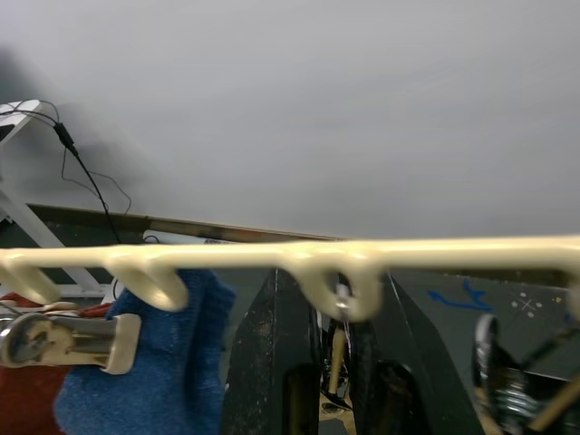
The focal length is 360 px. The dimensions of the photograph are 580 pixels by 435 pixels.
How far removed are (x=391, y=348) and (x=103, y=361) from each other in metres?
0.09

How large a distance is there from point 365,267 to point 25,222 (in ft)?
3.74

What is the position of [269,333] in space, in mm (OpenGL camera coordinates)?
(-4, -22, -68)

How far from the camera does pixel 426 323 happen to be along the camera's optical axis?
2.82 inches

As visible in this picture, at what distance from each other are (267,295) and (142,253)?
2.8 cm

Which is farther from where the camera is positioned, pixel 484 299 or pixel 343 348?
pixel 484 299

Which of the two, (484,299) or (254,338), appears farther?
(484,299)

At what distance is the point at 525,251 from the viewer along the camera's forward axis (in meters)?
0.06

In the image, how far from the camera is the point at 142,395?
0.359 ft

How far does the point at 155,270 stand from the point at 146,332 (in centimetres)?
5.2

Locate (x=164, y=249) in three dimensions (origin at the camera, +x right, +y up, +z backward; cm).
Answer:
(-2.7, -0.7, -7.4)

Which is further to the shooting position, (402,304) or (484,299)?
(484,299)

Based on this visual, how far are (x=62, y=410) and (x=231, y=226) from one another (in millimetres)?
1061

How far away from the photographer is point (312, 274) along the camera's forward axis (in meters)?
0.07

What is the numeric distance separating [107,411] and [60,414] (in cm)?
1.4

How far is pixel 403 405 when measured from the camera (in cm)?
6.3

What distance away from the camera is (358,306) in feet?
0.23

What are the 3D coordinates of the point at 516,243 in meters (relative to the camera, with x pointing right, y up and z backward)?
(0.041, -0.005, -0.065)

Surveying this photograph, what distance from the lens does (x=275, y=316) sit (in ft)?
0.23

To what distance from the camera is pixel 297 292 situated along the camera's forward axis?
0.246 feet

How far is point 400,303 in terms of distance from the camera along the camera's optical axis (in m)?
0.07
